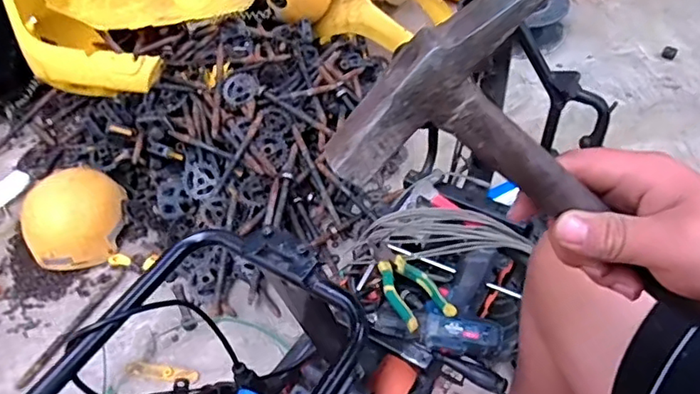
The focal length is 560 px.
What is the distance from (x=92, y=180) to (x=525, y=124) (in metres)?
1.22

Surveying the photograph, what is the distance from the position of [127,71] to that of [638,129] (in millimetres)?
1335

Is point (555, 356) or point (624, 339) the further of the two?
point (555, 356)

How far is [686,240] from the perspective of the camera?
0.834 ft

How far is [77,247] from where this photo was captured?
1326 mm

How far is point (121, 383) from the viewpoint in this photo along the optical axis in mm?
1152

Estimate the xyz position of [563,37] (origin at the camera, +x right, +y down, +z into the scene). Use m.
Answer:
(0.748, -0.558, 1.921)

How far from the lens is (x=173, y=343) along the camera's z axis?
1199 mm

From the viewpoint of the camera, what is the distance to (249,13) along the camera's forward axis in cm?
168.9

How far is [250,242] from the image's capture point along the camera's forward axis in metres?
0.52

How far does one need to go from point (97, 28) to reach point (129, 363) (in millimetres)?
925

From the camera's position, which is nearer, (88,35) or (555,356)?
(555,356)

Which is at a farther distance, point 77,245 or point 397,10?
point 397,10

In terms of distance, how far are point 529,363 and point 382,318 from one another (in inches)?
8.45

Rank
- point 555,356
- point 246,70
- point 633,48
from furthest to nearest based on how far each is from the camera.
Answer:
point 633,48, point 246,70, point 555,356

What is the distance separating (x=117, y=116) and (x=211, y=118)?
0.27 m

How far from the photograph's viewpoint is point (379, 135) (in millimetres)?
245

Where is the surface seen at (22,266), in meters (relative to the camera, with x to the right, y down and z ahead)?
(-0.783, 0.168, 1.388)

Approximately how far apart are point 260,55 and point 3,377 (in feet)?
3.11

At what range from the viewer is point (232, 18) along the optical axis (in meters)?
1.66

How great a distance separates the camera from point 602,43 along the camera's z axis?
1893 millimetres

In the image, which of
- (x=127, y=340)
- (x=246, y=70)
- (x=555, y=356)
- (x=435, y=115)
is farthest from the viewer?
(x=246, y=70)

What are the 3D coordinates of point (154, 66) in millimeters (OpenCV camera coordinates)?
(-430, -288, 1275)
